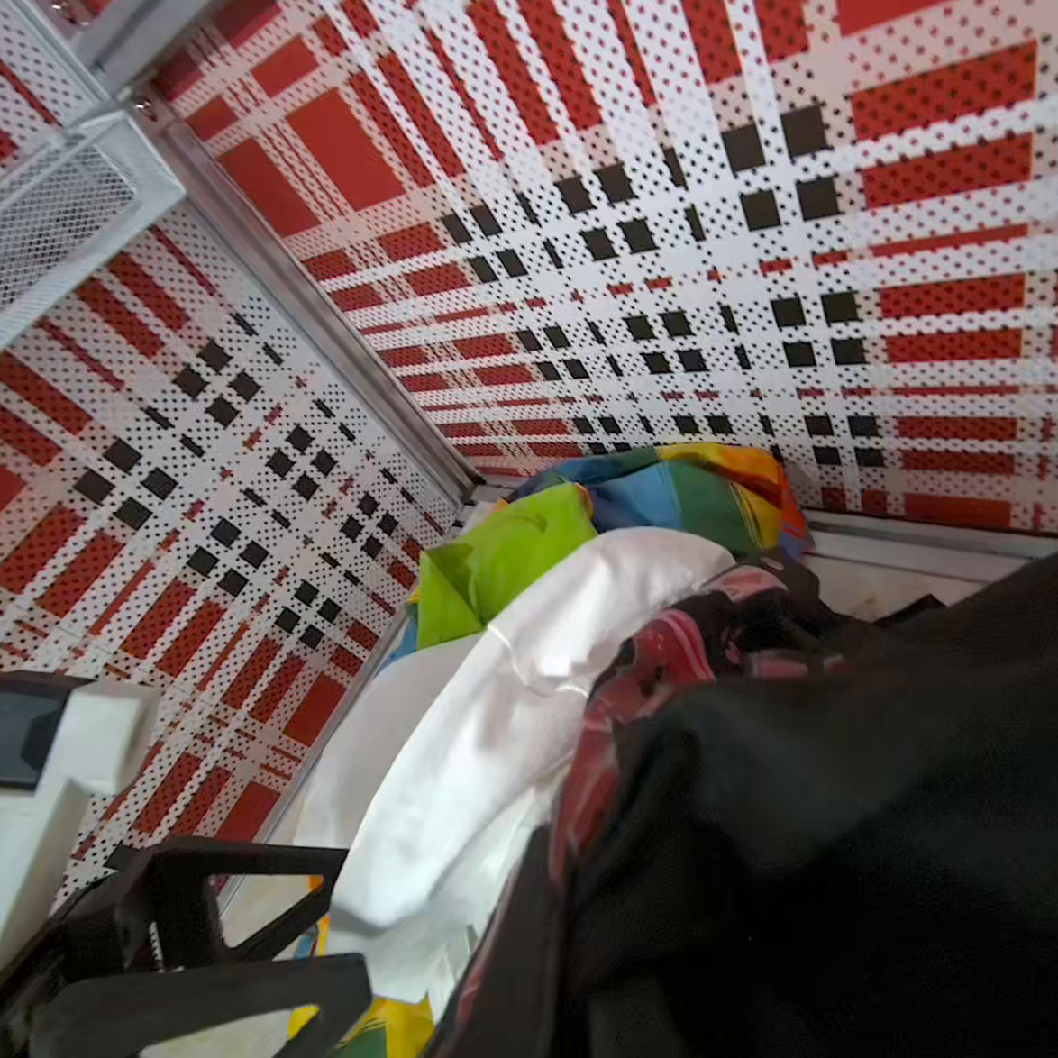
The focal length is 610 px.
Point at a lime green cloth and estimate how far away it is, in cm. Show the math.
Pixel: (480, 569)
Opposite edges: (417, 611), (589, 512)
Size in pixels = sqrt((589 - 417)^2 + (611 - 512)^2) = 198 px
Real size: about 16.3 cm
Distance from the camera = focal length * real size / size in pixels = 610 * 16.3 / 198 = 50.2 cm
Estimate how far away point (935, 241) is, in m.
0.307
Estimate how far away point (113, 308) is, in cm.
48.4
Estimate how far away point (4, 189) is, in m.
0.400
